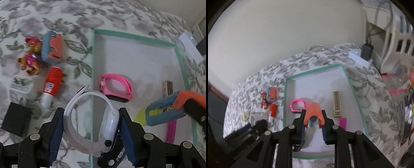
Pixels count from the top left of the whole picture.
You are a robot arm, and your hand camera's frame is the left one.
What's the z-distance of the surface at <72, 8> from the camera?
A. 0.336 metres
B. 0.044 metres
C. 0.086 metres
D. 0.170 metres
A.

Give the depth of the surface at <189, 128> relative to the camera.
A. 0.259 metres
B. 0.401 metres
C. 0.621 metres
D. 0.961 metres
A.

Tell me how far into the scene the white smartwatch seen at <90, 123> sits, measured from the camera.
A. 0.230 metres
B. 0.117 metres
A.

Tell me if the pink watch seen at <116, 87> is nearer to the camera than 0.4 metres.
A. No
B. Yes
B.

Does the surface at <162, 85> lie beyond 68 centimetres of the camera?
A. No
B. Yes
A.

